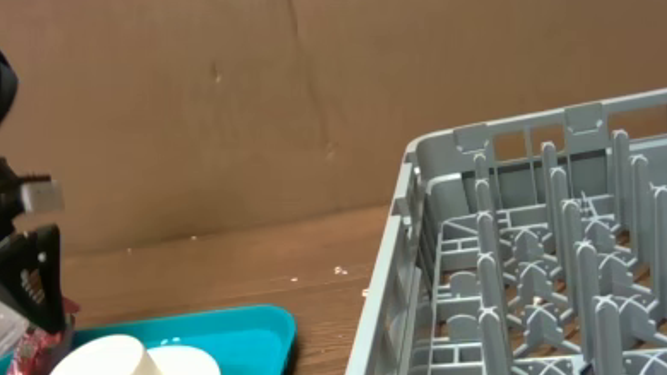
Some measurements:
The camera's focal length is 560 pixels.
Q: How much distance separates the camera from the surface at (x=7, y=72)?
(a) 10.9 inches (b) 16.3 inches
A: b
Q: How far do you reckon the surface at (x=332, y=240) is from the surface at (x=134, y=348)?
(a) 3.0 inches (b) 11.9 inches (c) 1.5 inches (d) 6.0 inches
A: b
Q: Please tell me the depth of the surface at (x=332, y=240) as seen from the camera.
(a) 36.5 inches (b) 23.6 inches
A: b
